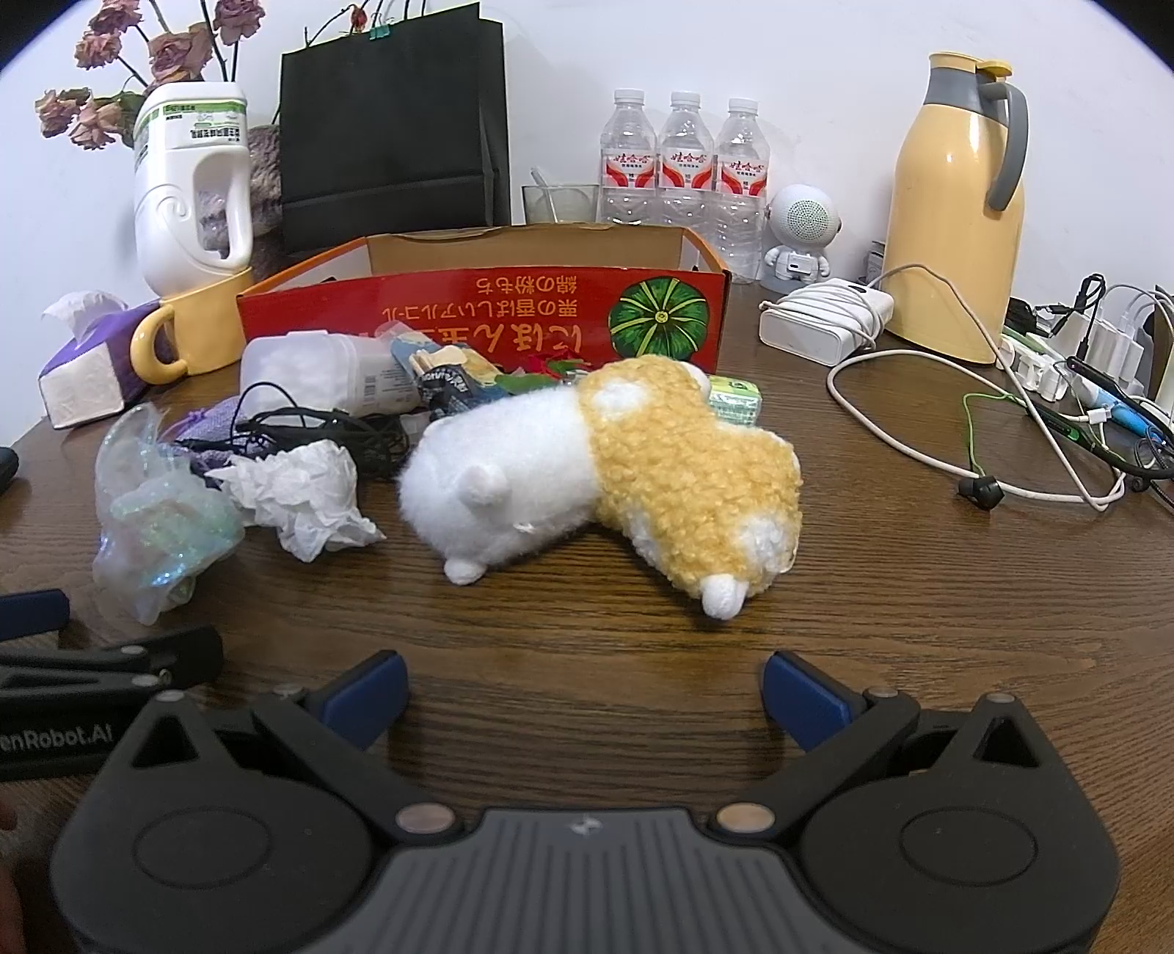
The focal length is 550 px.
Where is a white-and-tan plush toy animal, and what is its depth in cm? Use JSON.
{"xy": [629, 448], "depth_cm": 18.9}
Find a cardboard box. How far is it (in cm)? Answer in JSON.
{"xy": [593, 293], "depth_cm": 30.1}
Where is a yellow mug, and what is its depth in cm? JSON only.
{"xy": [202, 323], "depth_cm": 37.0}
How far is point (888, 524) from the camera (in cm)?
22.5
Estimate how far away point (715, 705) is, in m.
0.16
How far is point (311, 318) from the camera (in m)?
0.32
